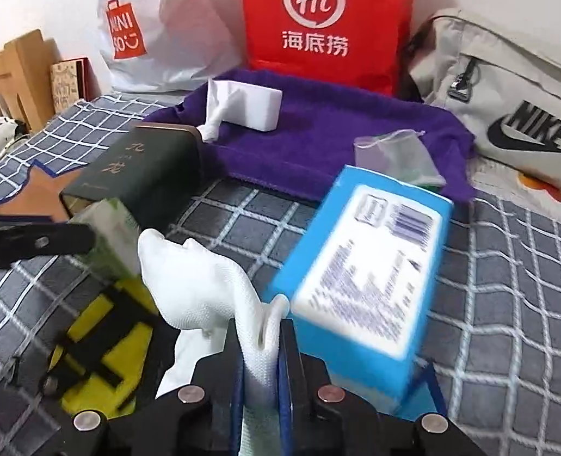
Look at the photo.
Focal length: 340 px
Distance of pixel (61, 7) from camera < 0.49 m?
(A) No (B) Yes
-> A
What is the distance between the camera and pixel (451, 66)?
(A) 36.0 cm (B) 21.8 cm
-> A
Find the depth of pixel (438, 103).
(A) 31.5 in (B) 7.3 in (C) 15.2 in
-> C
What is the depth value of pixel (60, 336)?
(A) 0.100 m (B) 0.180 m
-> B
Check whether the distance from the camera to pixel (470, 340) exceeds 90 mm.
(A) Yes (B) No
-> A
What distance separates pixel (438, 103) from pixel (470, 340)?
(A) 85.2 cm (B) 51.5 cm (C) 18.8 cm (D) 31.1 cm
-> D
